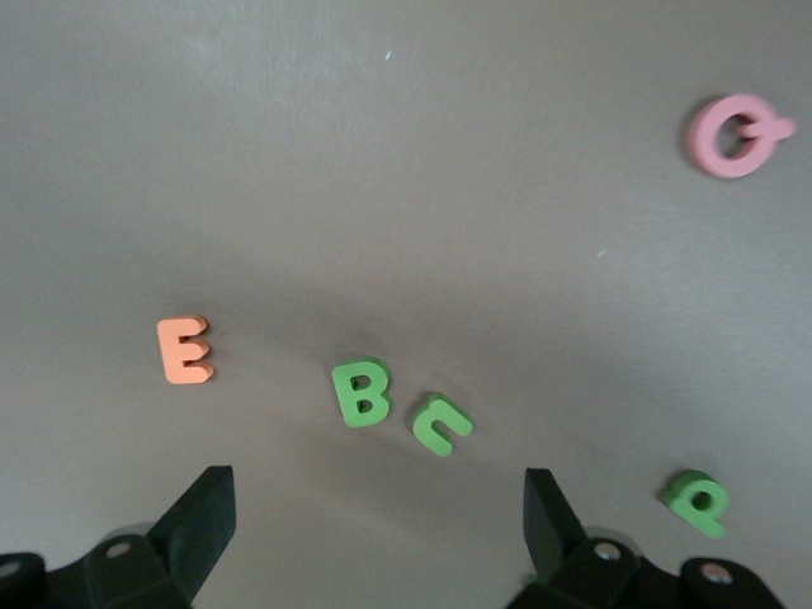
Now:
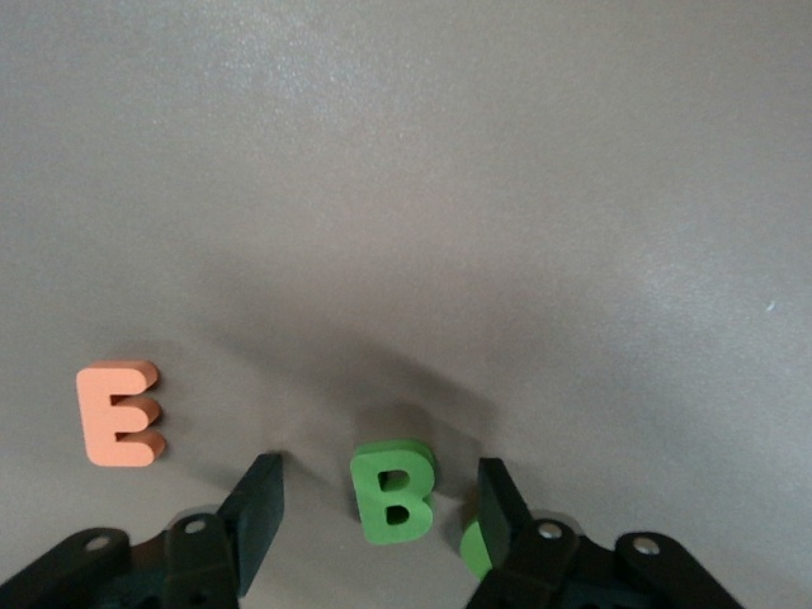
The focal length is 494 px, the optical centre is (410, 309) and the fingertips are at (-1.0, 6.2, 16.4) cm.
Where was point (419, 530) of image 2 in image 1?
[380, 416]
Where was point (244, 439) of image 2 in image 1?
[263, 363]
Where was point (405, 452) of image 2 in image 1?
[367, 363]
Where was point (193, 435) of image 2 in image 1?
[231, 363]
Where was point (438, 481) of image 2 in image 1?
[391, 382]
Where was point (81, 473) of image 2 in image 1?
[163, 388]
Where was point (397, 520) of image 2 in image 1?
[365, 410]
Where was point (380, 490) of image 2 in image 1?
[352, 389]
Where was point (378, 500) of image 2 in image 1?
[351, 396]
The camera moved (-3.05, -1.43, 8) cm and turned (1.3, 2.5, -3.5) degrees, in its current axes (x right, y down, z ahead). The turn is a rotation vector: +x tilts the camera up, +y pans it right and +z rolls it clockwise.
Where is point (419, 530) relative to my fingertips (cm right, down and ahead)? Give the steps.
Match in image 1: (380, 416)
Lens distortion: small
Without the rotation = (380, 416) rotated by (-1.3, -2.5, 3.5) degrees = (351, 426)
Shift in y = 426 - 530 = -104 px
Pixels from centre = 426 - 309 = 117 px
Depth = (focal length * move down - pixels from centre * move ahead) / shift = (494 * (-1.43) - 117 * 8) / (-104) = (-706.42 - 936) / (-104) = -1642.42 / (-104) = 15.8 cm
Right of the camera = (x - centre x) * depth / focal length = (419 - 410) * 15.8 / 494 = 0.3 cm
Down from the camera = (y - centre y) * depth / focal length = (530 - 309) * 15.8 / 494 = 7.1 cm
Offset = (right, down, depth) - fingertips = (0.3, 7.1, 15.8) - (-1.0, 6.2, 16.4) = (1.3, 0.9, -0.6) cm
Would closing now pinch that exact spot? yes
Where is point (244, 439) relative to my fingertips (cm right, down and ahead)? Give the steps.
Match in image 1: (263, 363)
Lens distortion: small
Without the rotation = (263, 363) rotated by (-1.3, -2.5, 3.5) degrees = (235, 365)
Shift in y = 365 - 439 = -74 px
Pixels from centre = 365 - 309 = 56 px
Depth = (focal length * move down - pixels from centre * move ahead) / shift = (494 * (-1.43) - 56 * 8) / (-74) = (-706.42 - 448) / (-74) = -1154.42 / (-74) = 15.6 cm
Right of the camera = (x - centre x) * depth / focal length = (244 - 410) * 15.6 / 494 = -5.2 cm
Down from the camera = (y - centre y) * depth / focal length = (439 - 309) * 15.6 / 494 = 4.1 cm
Offset = (right, down, depth) - fingertips = (-5.2, 4.1, 15.6) - (-1.0, 6.2, 16.4) = (-4.2, -2.1, -0.8) cm
Would closing now pinch that exact spot? no
